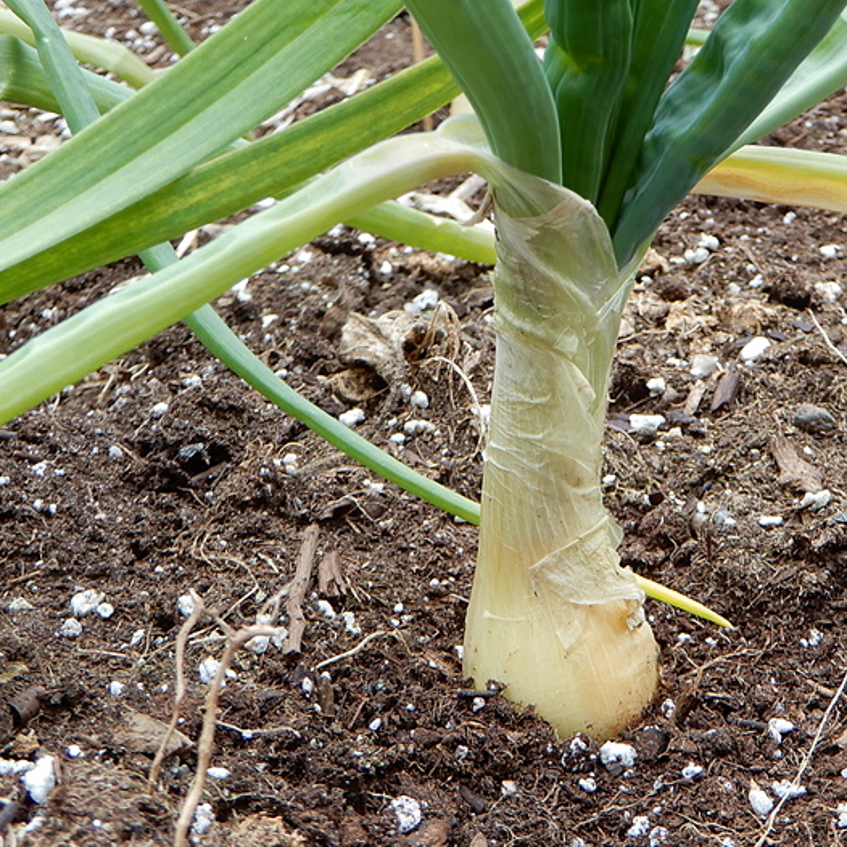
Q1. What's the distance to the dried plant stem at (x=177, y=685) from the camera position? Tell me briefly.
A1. I'd estimate 45.2 cm.

